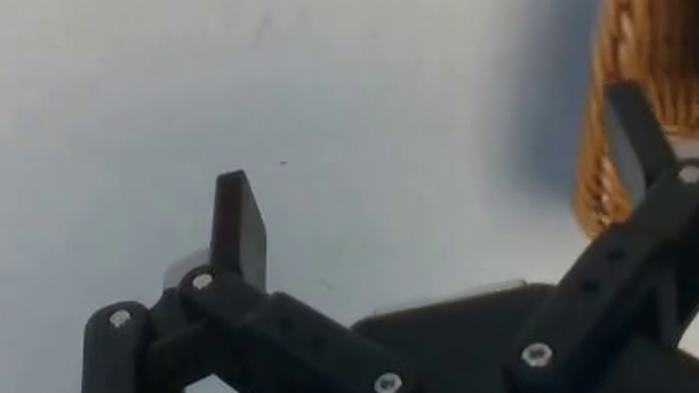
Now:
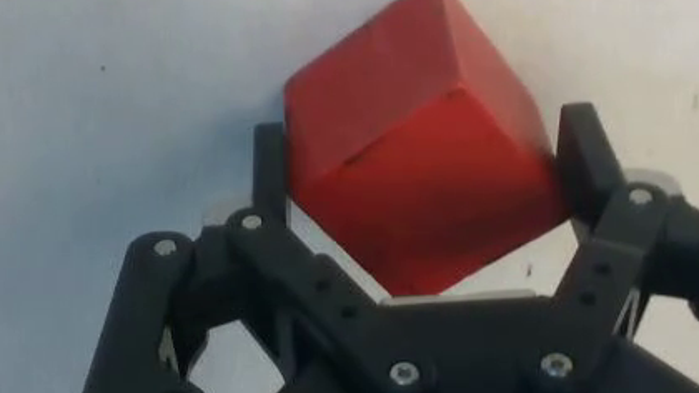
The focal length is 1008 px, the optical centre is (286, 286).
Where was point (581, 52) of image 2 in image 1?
out of view
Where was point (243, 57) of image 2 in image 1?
out of view
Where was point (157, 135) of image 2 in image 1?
out of view
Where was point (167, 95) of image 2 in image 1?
out of view
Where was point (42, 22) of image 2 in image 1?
out of view
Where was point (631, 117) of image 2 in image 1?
out of view
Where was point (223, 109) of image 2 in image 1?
out of view
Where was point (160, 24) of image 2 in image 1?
out of view
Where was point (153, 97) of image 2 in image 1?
out of view
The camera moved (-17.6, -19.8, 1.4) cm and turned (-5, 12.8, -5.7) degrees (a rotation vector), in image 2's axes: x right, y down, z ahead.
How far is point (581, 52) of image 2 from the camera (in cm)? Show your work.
Match in image 1: out of view, so can't triangulate
Depth by eye: about 26.5 cm
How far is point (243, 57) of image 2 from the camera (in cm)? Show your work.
Match in image 1: out of view, so can't triangulate
Depth by eye: about 26.4 cm
